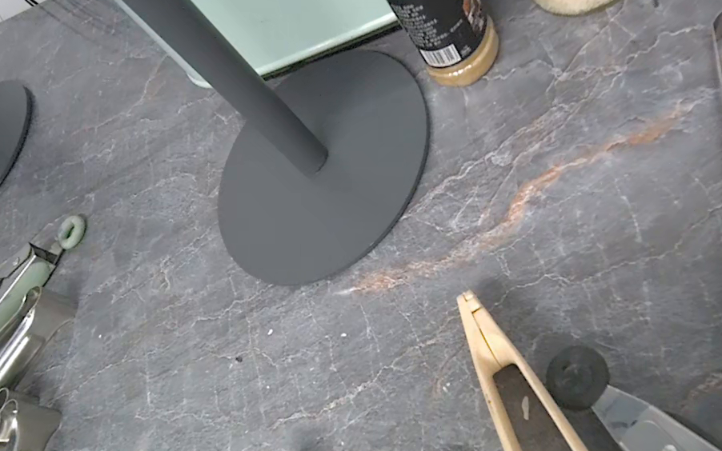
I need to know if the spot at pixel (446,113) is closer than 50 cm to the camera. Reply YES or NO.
YES
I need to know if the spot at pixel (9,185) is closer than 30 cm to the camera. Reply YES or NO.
NO
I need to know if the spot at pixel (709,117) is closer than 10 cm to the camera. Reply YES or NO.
NO
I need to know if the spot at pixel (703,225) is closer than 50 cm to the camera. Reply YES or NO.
YES
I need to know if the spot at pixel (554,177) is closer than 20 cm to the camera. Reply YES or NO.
NO
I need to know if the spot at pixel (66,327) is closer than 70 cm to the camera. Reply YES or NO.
YES
